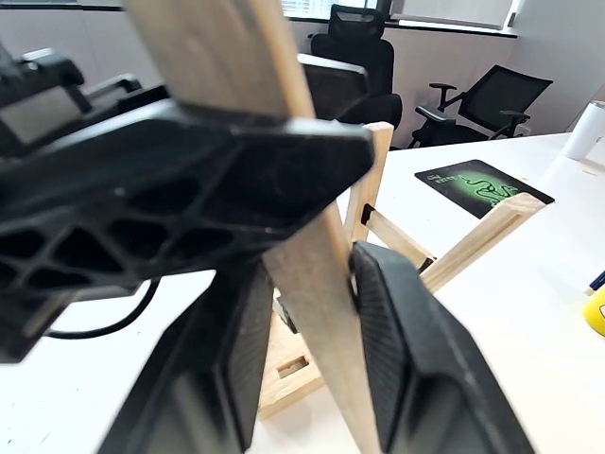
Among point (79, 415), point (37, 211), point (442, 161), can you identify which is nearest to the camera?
point (37, 211)

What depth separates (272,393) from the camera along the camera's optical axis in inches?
12.16

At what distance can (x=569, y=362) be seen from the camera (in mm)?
393

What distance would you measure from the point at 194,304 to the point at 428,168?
33.93 inches

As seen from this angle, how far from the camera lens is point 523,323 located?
1.428 feet

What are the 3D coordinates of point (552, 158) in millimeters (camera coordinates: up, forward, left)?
(277, 960, -818)

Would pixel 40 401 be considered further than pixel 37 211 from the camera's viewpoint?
Yes

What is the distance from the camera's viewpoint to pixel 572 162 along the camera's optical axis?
0.954m

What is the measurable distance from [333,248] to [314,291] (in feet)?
0.058

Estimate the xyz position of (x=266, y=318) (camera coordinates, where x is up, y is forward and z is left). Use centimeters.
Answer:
(-2.3, 8.4, 1.2)

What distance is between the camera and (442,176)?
0.787 meters

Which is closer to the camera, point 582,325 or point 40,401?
point 40,401

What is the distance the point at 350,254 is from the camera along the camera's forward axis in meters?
0.091

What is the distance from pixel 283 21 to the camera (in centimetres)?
6.1

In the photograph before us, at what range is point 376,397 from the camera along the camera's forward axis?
0.071m

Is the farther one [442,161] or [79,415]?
[442,161]

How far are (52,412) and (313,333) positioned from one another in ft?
1.179

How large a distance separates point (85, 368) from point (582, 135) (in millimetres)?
1396

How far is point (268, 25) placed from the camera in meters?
0.056

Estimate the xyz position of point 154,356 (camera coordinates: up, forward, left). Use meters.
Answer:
(-0.024, 0.060, 0.032)

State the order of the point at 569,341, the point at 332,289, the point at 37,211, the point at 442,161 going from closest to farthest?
the point at 37,211 → the point at 332,289 → the point at 569,341 → the point at 442,161

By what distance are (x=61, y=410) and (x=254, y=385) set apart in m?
0.361

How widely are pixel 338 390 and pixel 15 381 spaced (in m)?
0.395
